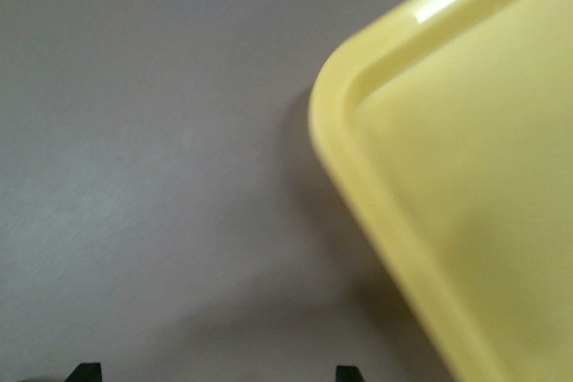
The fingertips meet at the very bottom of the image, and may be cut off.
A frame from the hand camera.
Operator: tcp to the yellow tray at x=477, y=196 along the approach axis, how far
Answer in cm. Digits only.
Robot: 6.2
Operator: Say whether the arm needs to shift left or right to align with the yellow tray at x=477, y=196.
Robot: right
